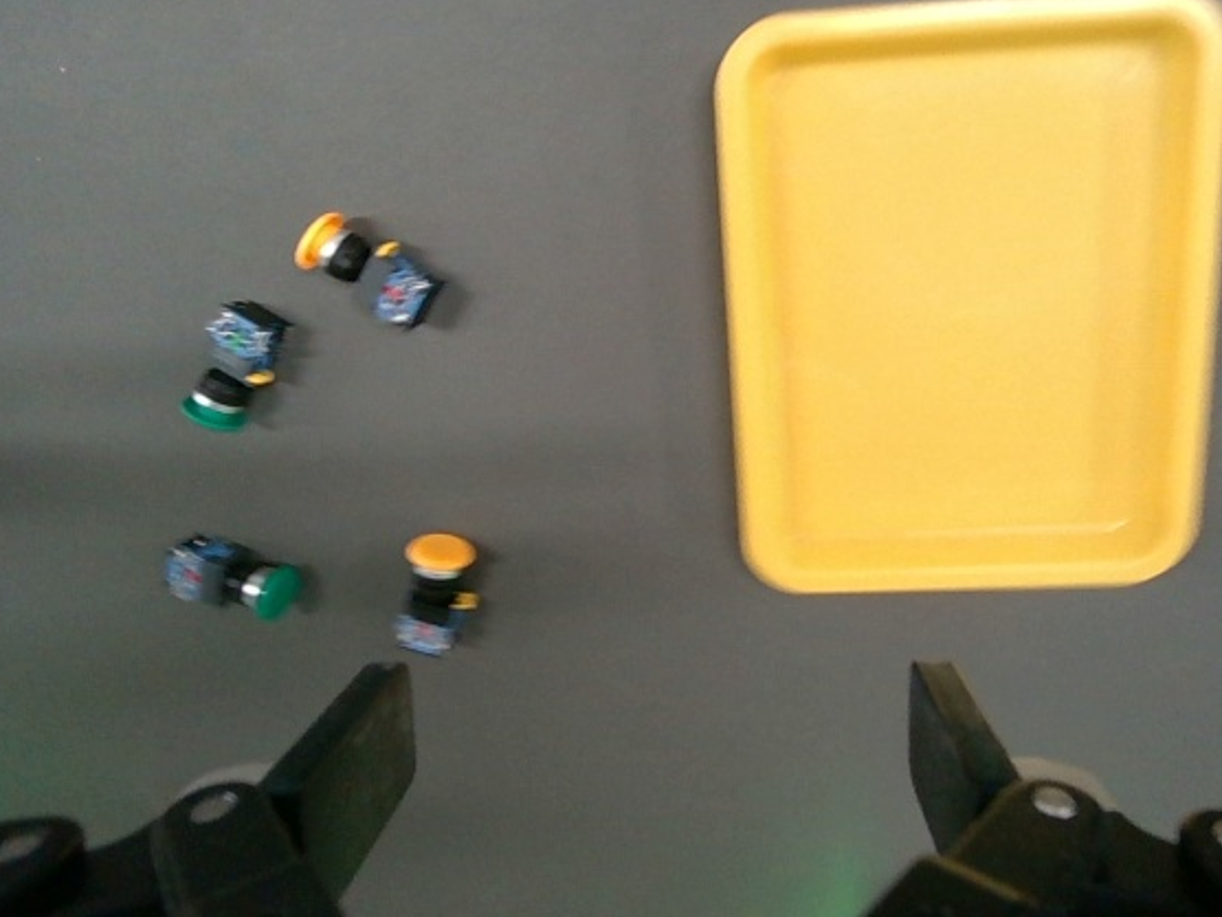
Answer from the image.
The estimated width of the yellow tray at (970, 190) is 265 mm.
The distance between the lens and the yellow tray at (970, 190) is 482 mm.
